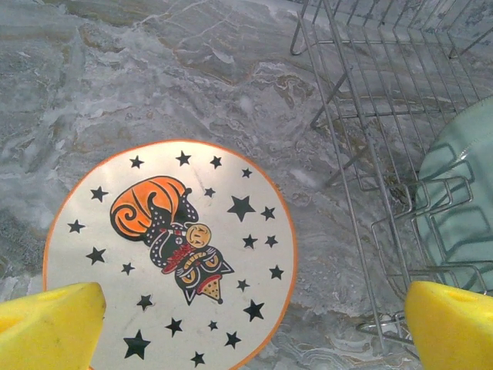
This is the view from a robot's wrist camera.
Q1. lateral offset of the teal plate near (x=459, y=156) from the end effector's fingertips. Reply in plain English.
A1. Laterally, the teal plate lies away from the gripper tips by 0.205 m to the right.

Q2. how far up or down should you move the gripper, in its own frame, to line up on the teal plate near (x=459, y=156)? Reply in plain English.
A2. In gripper coordinates, the vertical correction needed to align with the teal plate near (x=459, y=156) is 0.031 m down.

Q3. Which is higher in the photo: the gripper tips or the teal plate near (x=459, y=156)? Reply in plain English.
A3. In the photo, the teal plate near (x=459, y=156) appears higher than the gripper tips.

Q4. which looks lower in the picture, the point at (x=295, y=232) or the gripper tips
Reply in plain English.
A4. In the picture, the gripper tips appear lower than the point at (x=295, y=232).

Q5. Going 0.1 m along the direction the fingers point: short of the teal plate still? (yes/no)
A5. Yes.

